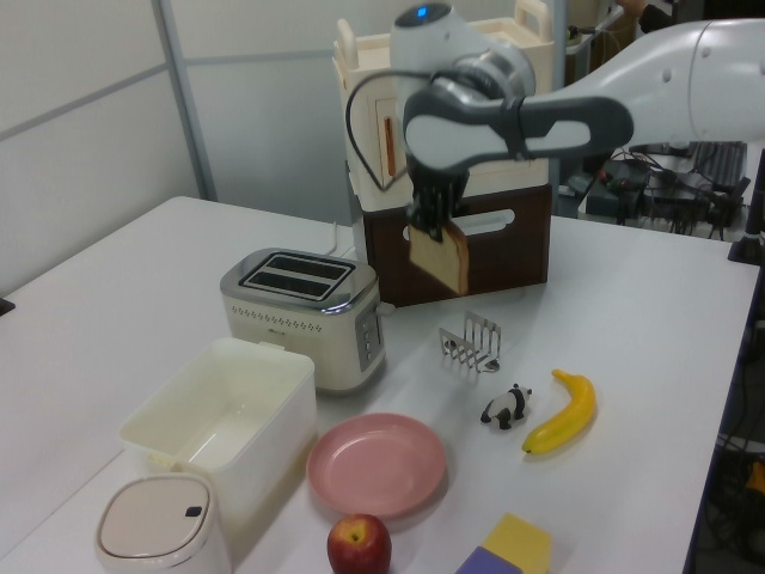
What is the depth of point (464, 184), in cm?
107.6
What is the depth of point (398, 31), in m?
0.85
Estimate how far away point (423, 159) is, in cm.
82.2
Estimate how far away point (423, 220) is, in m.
1.03
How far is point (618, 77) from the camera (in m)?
0.68
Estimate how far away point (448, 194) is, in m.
1.05
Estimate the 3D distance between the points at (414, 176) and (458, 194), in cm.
10.4
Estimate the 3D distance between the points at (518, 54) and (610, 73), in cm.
16.9
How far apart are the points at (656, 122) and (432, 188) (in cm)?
38.1
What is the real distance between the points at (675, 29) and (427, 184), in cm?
39.2
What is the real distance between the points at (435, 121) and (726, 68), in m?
0.28
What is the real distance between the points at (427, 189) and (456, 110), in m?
0.25
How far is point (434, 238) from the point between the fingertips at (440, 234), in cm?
2.6
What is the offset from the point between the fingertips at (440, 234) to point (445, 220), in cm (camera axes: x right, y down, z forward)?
0.6, -2.0, -1.8
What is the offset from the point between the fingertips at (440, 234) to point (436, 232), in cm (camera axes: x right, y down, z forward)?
-0.7, -0.2, -2.7
